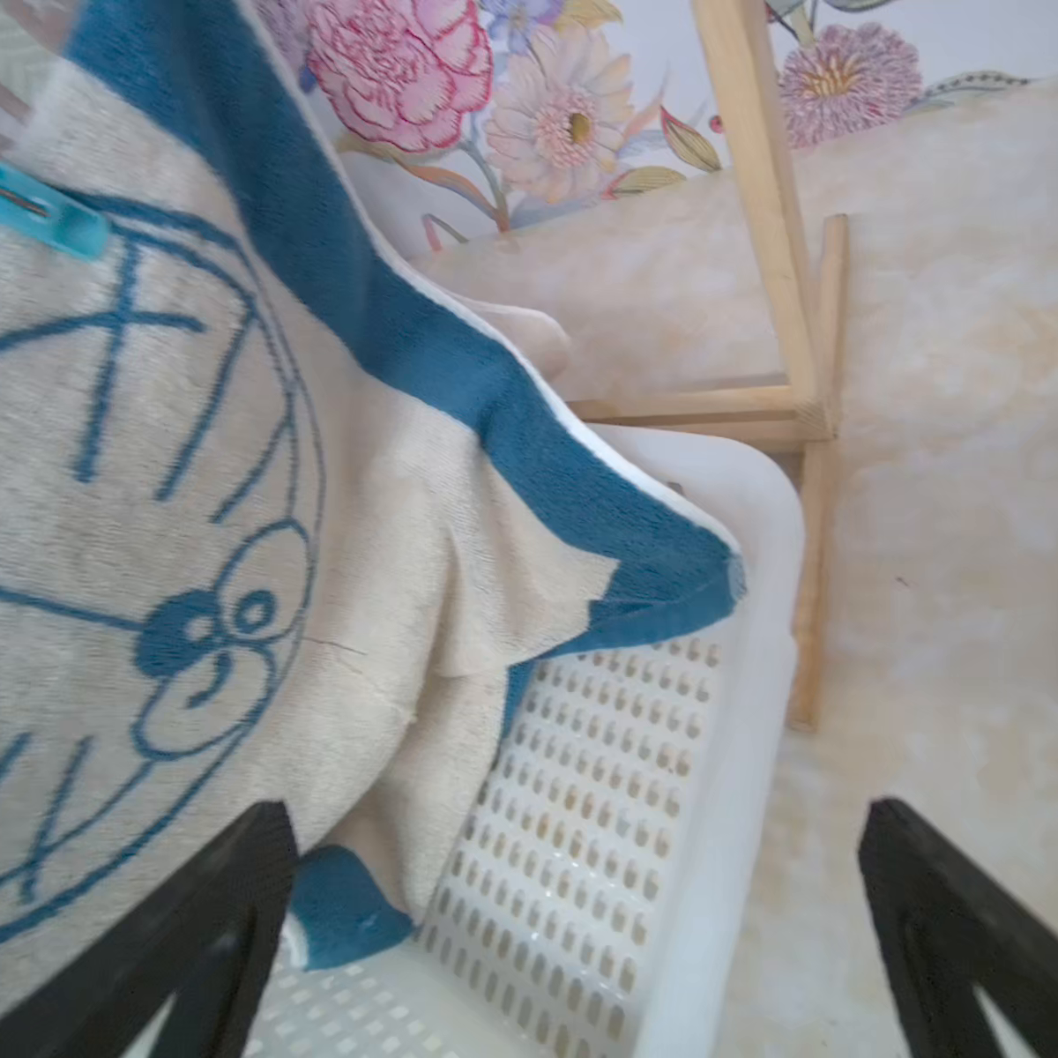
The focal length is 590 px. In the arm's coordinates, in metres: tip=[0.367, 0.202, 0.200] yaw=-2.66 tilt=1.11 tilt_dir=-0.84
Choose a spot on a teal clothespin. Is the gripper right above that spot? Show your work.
Teal clothespin: at (3, 185)
Where the gripper would land: (712, 878)
Offset right in the image ≈ -0.125 m
Offset up in the image ≈ 0.138 m
Image right, in the arm's axes = (cos(yaw), sin(yaw)) = (cos(-2.66), sin(-2.66)) = (-0.886, -0.463)
Image up, in the arm's axes = (-sin(yaw), cos(yaw)) = (0.463, -0.886)
Move = offset right × image right + offset up × image up = -0.125 × (-0.886, -0.463) + 0.138 × (0.463, -0.886) = (0.175, -0.064) m
Target = tip + move = (0.367, 0.202) + (0.175, -0.064) = (0.542, 0.138) m
Distance to move = √(0.175² + (-0.064)²) = 0.186 m
Lined up (within 0.02 m)? 0.186 ≥ 0.02, so no
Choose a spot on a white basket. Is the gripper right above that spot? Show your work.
White basket: at (568, 953)
Where the gripper would land: (712, 878)
Offset right in the image ≈ -0.095 m
Offset up in the image ≈ -0.019 m
Image right, in the arm's axes = (cos(yaw), sin(yaw)) = (cos(-2.66), sin(-2.66)) = (-0.886, -0.463)
Image up, in the arm's axes = (-sin(yaw), cos(yaw)) = (0.463, -0.886)
Move = offset right × image right + offset up × image up = -0.095 × (-0.886, -0.463) + (-0.019) × (0.463, -0.886) = (0.075, 0.061) m
Target = tip + move = (0.367, 0.202) + (0.075, 0.061) = (0.442, 0.263) m
Distance to move = √(0.075² + 0.061²) = 0.097 m
Lined up (within 0.02 m)? 0.097 ≥ 0.02, so no
